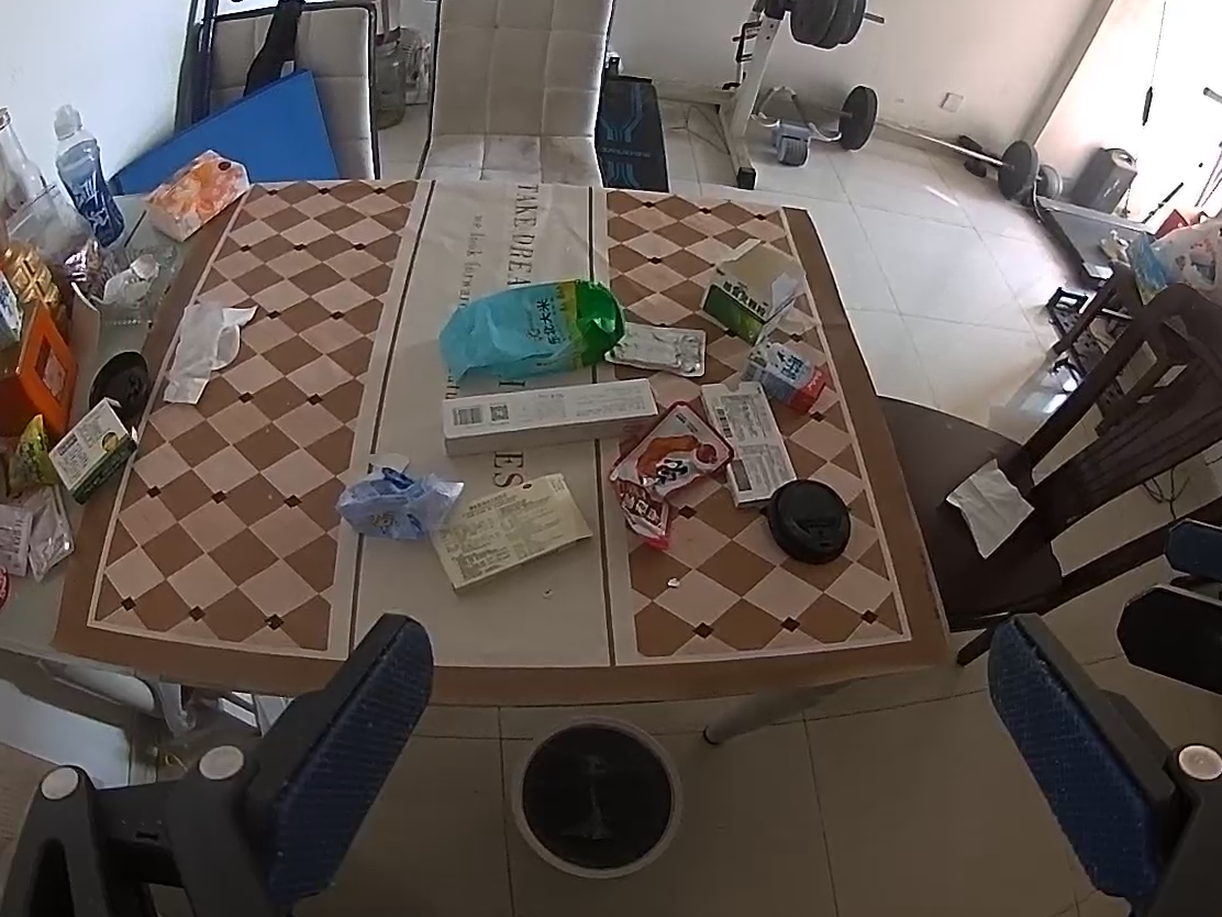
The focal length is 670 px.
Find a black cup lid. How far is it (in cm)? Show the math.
Position in the image: (808, 519)
Opposite edges: (790, 482), (830, 562)
Apparent size = sqrt((830 - 790)**2 + (562 - 482)**2) = 89 px
True size ~ 8.7 cm
Distance = focal length * true size / apparent size = 670 * 8.7 / 89 = 65.5 cm
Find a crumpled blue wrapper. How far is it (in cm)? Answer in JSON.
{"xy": [396, 503], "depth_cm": 52.2}
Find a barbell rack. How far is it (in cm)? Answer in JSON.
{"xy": [778, 6], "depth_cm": 192.7}
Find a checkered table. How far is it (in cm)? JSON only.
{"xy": [187, 555], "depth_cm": 46.5}
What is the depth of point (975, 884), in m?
1.060
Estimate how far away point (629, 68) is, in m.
2.387
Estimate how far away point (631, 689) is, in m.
0.508
